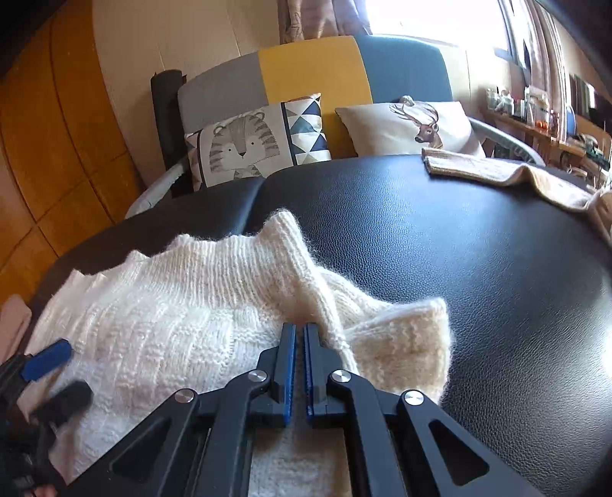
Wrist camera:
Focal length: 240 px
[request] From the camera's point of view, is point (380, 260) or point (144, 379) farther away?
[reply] Point (380, 260)
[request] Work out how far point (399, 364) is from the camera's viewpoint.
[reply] 91mm
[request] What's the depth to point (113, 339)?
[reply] 116mm
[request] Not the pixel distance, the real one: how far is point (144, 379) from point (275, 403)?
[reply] 83mm
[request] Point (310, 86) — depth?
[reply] 659mm
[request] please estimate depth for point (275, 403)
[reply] 67mm
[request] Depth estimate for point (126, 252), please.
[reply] 306mm
